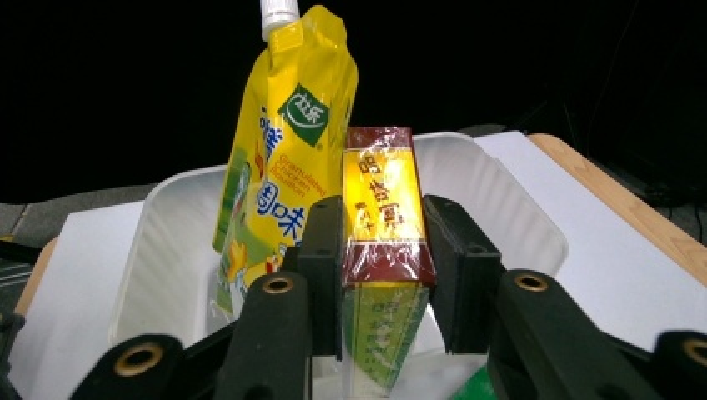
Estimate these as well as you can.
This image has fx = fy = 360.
> Could you tell me how far apart the surface at (119, 305) and the small yellow-and-brown box near (387, 207) really are?
(1) 15.6cm (2) 9.1cm (3) 3.1cm (4) 5.4cm
1
> Does the small yellow-and-brown box near (387, 207) appear closer to the camera than the yellow spouted pouch near (284, 142) in this picture?
(1) No (2) Yes
2
> what is distance between the yellow spouted pouch near (284, 142) and the surface at (451, 242)
(1) 12.1cm (2) 19.3cm
1
